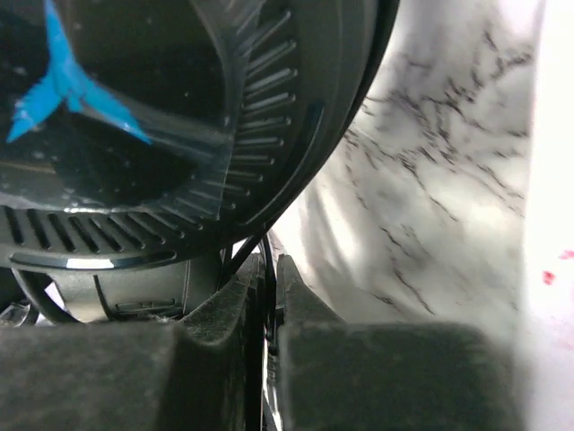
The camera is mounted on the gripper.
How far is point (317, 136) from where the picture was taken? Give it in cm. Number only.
8.2

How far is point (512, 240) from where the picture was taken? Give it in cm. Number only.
7.1

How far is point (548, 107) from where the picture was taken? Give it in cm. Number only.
6.3

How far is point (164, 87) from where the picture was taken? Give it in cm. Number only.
6.6

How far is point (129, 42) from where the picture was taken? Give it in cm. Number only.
5.9

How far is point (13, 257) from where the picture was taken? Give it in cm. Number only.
8.4

